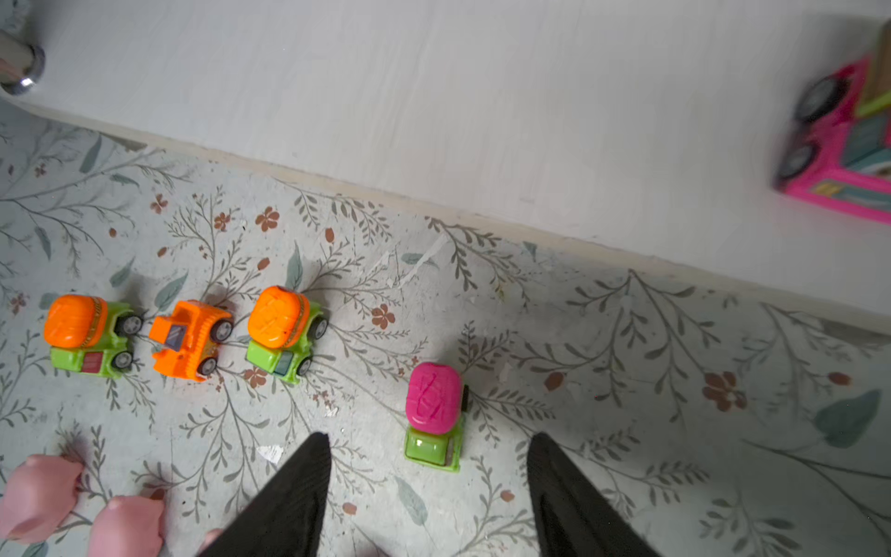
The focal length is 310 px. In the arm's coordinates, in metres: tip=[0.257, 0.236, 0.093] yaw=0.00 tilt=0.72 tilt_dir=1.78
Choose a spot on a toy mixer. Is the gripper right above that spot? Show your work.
Toy mixer: at (433, 415)
Spot straight below the gripper: (445, 416)
Offset right in the image ≈ -0.005 m
Offset up in the image ≈ 0.001 m
Image right, in the arm's axes = (cos(yaw), sin(yaw)) = (cos(0.00), sin(0.00)) = (1.000, 0.000)
Image up, in the arm's axes = (-sin(yaw), cos(yaw)) = (0.000, 1.000)
Move = offset right × image right + offset up × image up = -0.005 × (1.000, 0.000) + 0.001 × (0.000, 1.000) = (-0.005, 0.001) m
Goal = tip + move = (0.257, 0.236) + (-0.005, 0.001) = (0.252, 0.237) m
Length of the move = √((-0.005)² + 0.001²) = 0.005 m
Lined up (within 0.02 m)? 0.005 < 0.02, so yes
